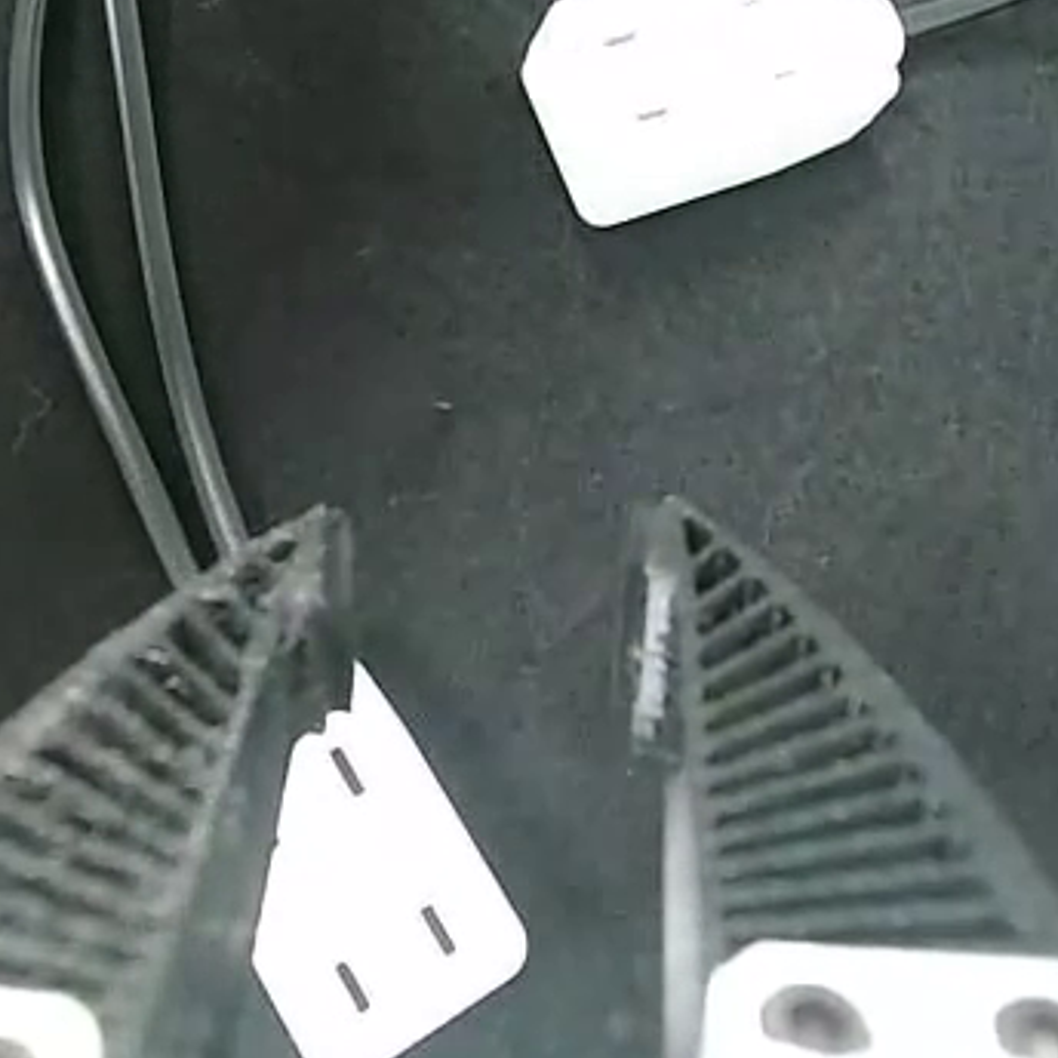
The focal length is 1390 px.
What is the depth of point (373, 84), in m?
0.211
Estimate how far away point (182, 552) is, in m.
0.192
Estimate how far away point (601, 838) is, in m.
0.189
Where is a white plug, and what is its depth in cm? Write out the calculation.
Location: (681, 84)
Edges: (541, 127), (895, 13)
Apparent size = √((895 − 541)² + (127 − 13)²) = 372 px
True size ≈ 5.5 cm
Distance = focal length × true size / apparent size = 1390 × 5.5 / 372 = 20.6 cm
